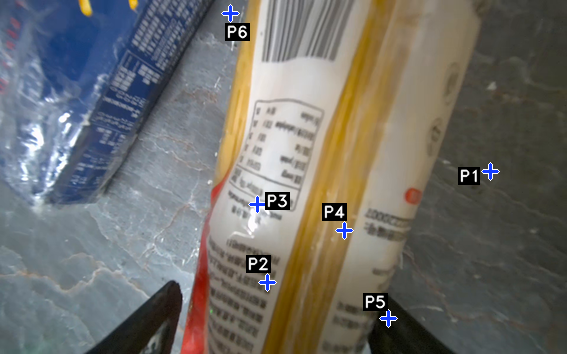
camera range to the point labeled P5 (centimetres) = 7
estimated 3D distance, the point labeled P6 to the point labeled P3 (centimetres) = 9
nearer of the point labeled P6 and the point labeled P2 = point labeled P2
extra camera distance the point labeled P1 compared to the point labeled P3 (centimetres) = 2
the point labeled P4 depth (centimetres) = 6
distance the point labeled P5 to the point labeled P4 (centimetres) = 4
